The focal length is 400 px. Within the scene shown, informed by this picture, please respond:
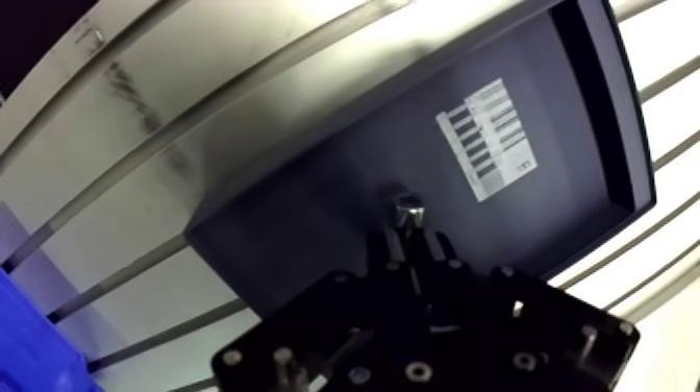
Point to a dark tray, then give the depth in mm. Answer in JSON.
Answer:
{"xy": [303, 198], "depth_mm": 185}

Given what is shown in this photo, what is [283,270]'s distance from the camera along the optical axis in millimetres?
200

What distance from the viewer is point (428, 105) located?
0.167 m

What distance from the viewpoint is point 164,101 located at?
0.549 ft

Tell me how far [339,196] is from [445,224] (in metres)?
0.055

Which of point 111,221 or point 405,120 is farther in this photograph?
point 111,221

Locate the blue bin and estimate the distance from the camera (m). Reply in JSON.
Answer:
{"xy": [32, 349], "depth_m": 0.199}

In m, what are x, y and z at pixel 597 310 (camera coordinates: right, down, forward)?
(0.084, 0.035, 0.105)

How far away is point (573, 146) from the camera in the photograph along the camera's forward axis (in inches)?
6.95

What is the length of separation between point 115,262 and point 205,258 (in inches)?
3.13

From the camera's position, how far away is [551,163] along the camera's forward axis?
18.0cm

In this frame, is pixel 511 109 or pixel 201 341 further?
pixel 201 341

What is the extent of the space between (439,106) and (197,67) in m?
0.107

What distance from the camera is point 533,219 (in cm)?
19.4

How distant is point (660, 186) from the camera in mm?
197

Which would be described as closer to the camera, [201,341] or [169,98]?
[169,98]

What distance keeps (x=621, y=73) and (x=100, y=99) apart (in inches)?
9.53

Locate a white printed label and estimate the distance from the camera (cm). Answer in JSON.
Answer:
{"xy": [485, 139], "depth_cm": 17.4}

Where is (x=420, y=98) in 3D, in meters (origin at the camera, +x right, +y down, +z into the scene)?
(0.037, -0.044, 0.166)

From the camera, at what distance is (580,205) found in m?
0.191
